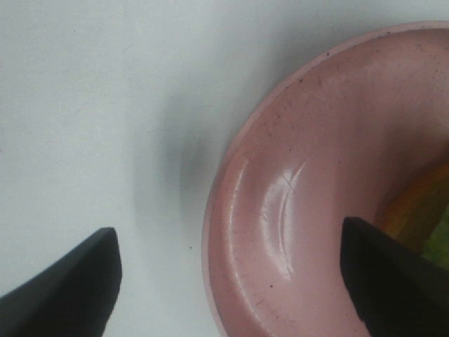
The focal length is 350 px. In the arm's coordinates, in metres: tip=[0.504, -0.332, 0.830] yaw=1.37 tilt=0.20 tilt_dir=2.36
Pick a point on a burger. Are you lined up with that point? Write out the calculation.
Burger: pixel (420, 210)
Spot straight below the gripper: (218, 209)
Gap right in the picture: about 0.099 m
Gap up in the picture: about 0.001 m
Picture right, in the arm's axes = (cos(yaw), sin(yaw)) = (cos(1.37), sin(1.37)) = (0.199, 0.980)
Picture up, in the arm's axes = (-sin(yaw), cos(yaw)) = (-0.980, 0.199)
Move = gap right * picture right + gap up * picture up = 0.099 * (0.199, 0.980) + 0.001 * (-0.980, 0.199) = (0.019, 0.097) m
Target = tip + move = (0.504, -0.332) + (0.019, 0.097) = (0.523, -0.235) m
Distance to move = sqrt(0.019^2 + 0.097^2) = 0.099 m
Lined up (within 0.02 m)? 0.099 >= 0.02, so no
